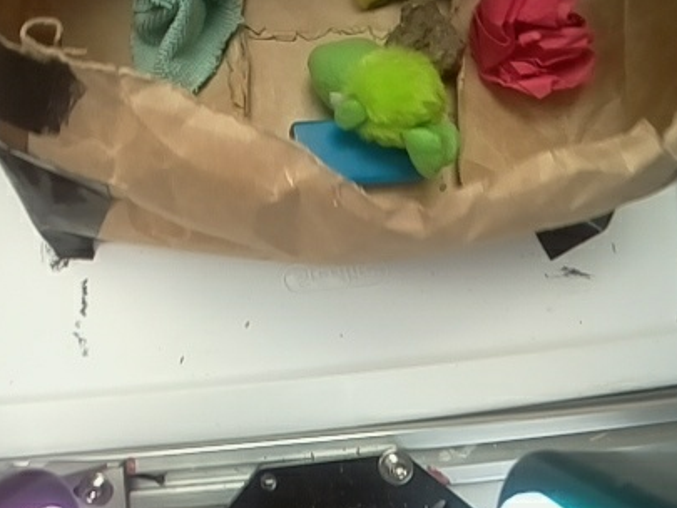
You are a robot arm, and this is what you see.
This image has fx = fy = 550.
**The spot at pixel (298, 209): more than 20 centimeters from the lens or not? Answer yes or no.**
No

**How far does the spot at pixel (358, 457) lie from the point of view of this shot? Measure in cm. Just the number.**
26.0

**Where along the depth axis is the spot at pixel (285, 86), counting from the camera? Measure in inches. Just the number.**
11.0

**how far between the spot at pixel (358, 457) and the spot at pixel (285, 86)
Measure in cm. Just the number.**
18.5

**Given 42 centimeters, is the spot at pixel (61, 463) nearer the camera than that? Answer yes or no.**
Yes

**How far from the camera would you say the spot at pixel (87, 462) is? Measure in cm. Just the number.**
24.6

